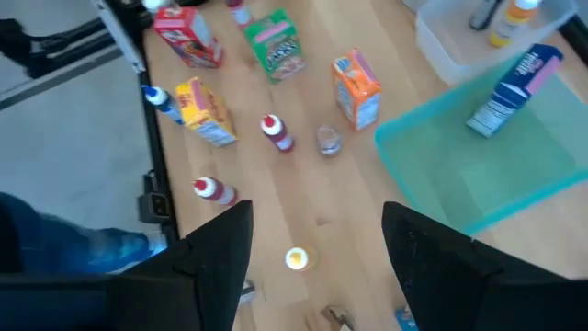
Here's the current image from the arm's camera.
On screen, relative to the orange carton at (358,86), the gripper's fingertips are lower.
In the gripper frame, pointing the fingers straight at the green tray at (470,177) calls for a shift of 10.2 in right and 4.9 in down.
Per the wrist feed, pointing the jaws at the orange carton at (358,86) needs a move up.
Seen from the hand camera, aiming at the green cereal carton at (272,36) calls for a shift up.
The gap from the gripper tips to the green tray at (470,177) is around 16.9 in.
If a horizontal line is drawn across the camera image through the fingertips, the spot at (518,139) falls above it.
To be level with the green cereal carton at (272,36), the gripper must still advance 15.6 in.
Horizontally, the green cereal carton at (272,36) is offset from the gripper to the left.
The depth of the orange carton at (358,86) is 15.5 in.
